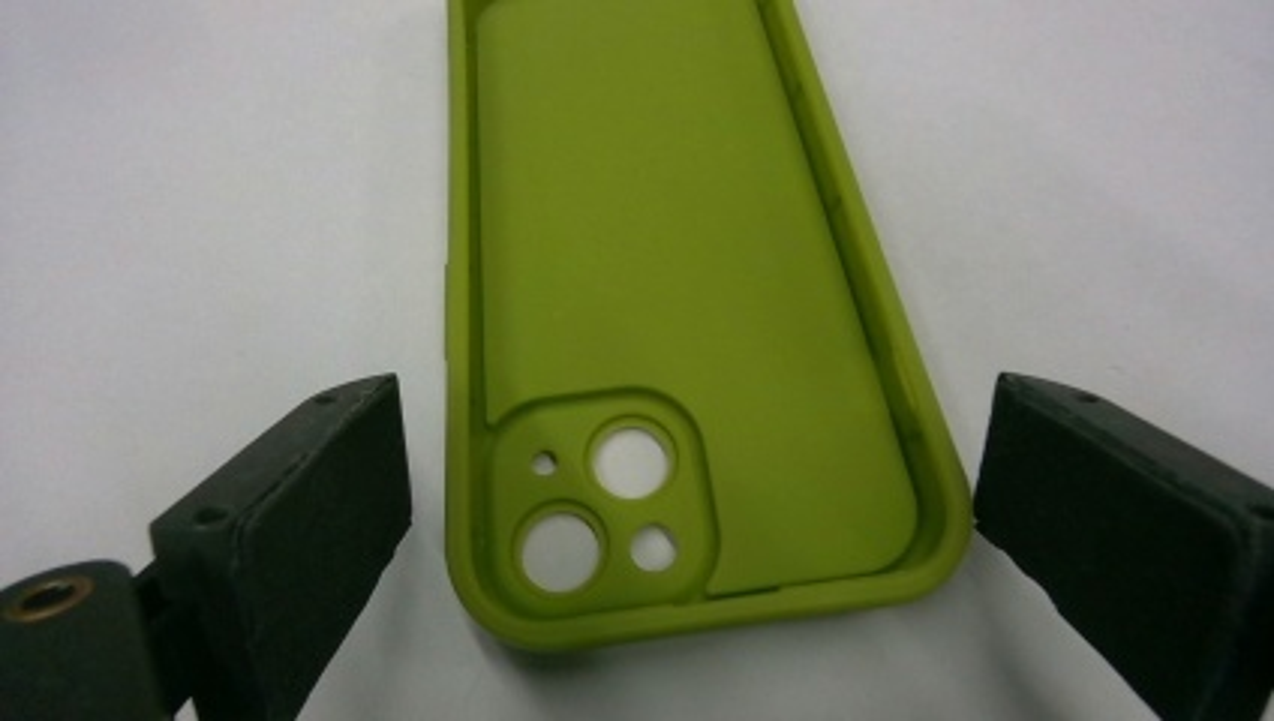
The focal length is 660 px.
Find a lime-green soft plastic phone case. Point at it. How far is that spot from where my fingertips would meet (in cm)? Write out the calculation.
Where the fingertips would meet: pixel (687, 397), depth ≈ 11.2 cm
Lime-green soft plastic phone case: pixel (674, 310), depth ≈ 12.1 cm
Forward = object depth - fingertip depth = 12.1 - 11.2 = 0.9 cm
Right of the fingertips ≈ -0.2 cm
Down from the fingertips ≈ -1.6 cm
Distance = √(forward² + right² + down²) = √(0.9² + (-0.2)² + (-1.6)²) = 1.8 cm
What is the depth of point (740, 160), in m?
0.136
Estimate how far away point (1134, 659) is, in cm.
6.5
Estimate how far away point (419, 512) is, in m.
0.106
